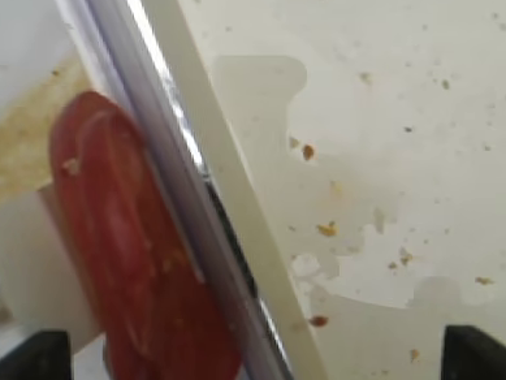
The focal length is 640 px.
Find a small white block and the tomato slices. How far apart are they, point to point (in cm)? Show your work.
Small white block: pixel (34, 268), depth: about 14.7 cm
Tomato slices: pixel (145, 285), depth: about 14.7 cm
Offset in the image plane: about 2.6 cm
Depth offset = 14.7 - 14.7 = 0.0 cm
Straight-line distance = sqrt(offset in the image plane^2 + depth offset^2) = sqrt(2.6^2 + 0.0^2) = 2.6 cm
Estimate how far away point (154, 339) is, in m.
0.157
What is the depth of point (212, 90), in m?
0.190
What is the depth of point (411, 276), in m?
0.202
